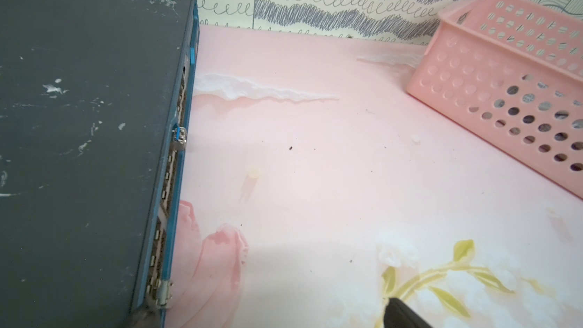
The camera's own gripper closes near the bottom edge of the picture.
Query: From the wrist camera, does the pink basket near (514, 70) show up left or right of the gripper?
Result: Hmm, right.
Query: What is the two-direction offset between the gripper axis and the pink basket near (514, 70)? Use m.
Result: It's 0.238m to the right and 0.073m up in the gripper's frame.
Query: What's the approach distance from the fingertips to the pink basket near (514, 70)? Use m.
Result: It's 0.188m.
